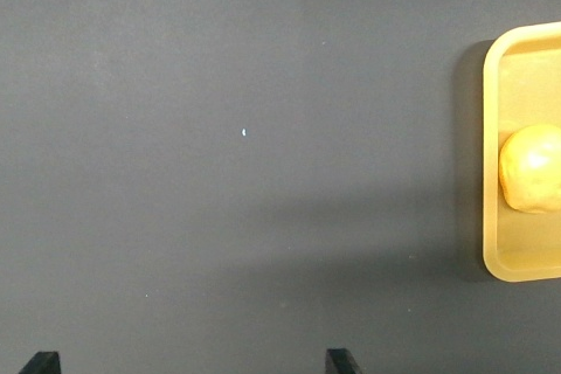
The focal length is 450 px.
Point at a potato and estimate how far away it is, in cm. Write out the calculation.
Pixel: (537, 167)
Endpoints: (537, 124), (537, 213)
Span in the image = 213 - 124 = 89 px
Physical span ≈ 8.9 cm
Depth = focal length · physical span / span in the image = 450 · 8.9 / 89 = 45.0 cm
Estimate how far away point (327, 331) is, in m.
0.527
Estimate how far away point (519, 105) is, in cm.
46.8
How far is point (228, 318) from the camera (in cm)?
52.6
